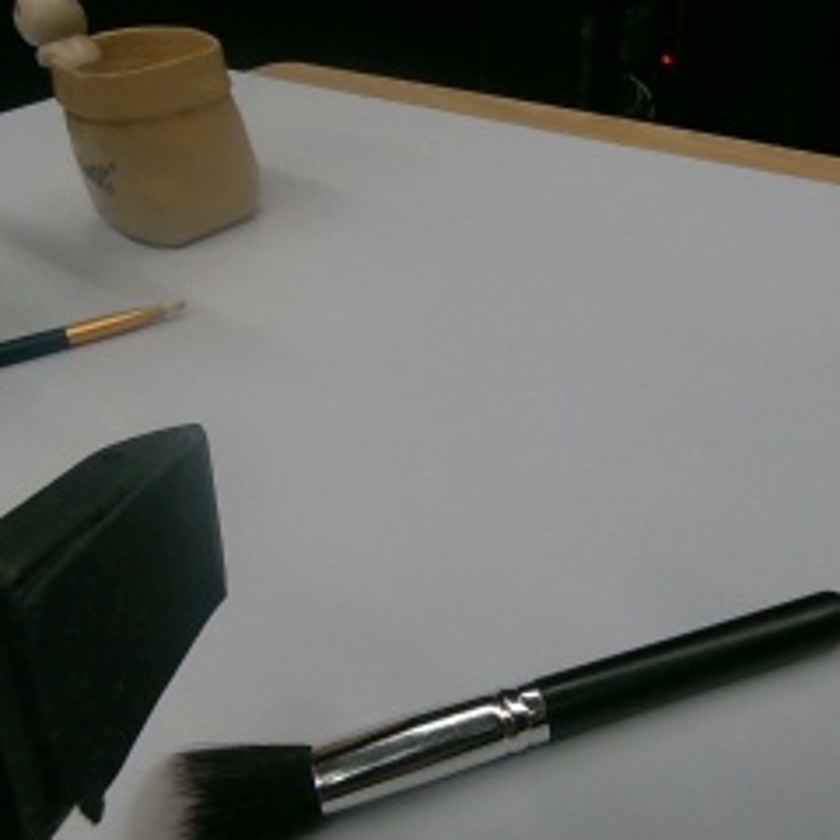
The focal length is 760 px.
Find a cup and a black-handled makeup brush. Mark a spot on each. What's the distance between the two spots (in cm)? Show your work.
Cup: at (155, 131), depth ~ 31.2 cm
Black-handled makeup brush: at (551, 712), depth ~ 14.9 cm
Gap in the image plane ~ 23.6 cm
Depth gap = 31.2 - 14.9 = 16.3 cm
Total distance = sqrt(gap in the image plane**2 + depth gap**2) = sqrt(23.6**2 + 16.3**2) = 28.7 cm
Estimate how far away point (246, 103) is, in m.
0.518
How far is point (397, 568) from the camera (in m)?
0.193
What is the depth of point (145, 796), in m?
0.150
